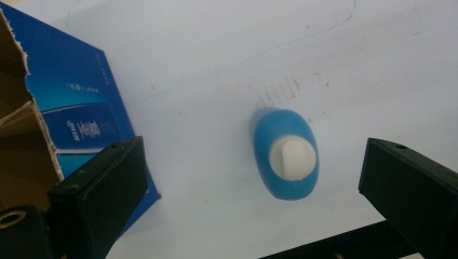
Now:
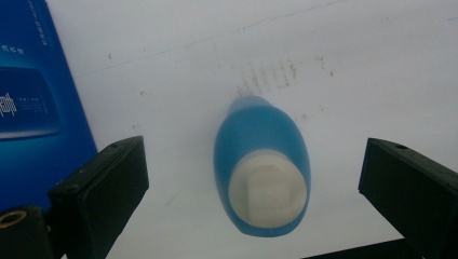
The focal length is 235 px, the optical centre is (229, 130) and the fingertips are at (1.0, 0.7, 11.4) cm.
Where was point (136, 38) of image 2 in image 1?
[172, 72]
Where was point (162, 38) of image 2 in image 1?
[192, 70]
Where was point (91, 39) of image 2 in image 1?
[138, 76]
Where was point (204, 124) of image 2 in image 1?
[232, 133]
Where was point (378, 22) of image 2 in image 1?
[359, 41]
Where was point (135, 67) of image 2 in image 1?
[173, 94]
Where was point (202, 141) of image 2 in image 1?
[232, 147]
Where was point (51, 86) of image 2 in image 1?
[114, 115]
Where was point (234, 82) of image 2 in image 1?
[252, 98]
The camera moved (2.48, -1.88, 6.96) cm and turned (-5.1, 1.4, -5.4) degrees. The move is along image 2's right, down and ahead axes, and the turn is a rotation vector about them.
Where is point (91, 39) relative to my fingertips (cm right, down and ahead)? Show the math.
Same point in image 1: (138, 76)
Lens distortion: small
Without the rotation = (138, 76) rotated by (5.1, -1.4, 5.4) degrees = (136, 44)
Parallax in x = 136 - 91 = 45 px
Pixels from centre = 136 - 229 = -93 px
Depth = (focal length * move right - pixels from centre * move ahead) / parallax = (235 * 2.48 - (-93) * 6.96) / 45 = (582.8 - (-647.28)) / 45 = 1230.08 / 45 = 27.3 cm
Right of the camera ≈ -16.2 cm
Down from the camera ≈ -10.6 cm
From the fingertips = (right, down, depth) - fingertips = (-16.2, -10.6, 27.3) - (1.0, 0.7, 11.4) = (-17.2, -11.3, 15.9) cm
Between the fingers? no
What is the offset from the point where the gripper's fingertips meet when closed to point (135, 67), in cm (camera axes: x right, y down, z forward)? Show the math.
Same point in image 1: (173, 94)
Lens distortion: small
Without the rotation = (173, 94) rotated by (5.1, -1.4, 5.4) degrees = (171, 66)
Parallax in x = 171 - 135 = 36 px
Pixels from centre = 171 - 229 = -58 px
Depth = (focal length * move right - pixels from centre * move ahead) / parallax = (235 * 2.48 - (-58) * 6.96) / 36 = (582.8 - (-403.68)) / 36 = 986.48 / 36 = 27.4 cm
Right of the camera = (x - centre x) * depth / focal length = (135 - 229) * 27.4 / 235 = -11.0 cm
Down from the camera = (y - centre y) * depth / focal length = (67 - 130) * 27.4 / 235 = -7.3 cm
From the fingertips = (right, down, depth) - fingertips = (-11.0, -7.3, 27.4) - (1.0, 0.7, 11.4) = (-12.0, -8.0, 16.0) cm
Between the fingers? no
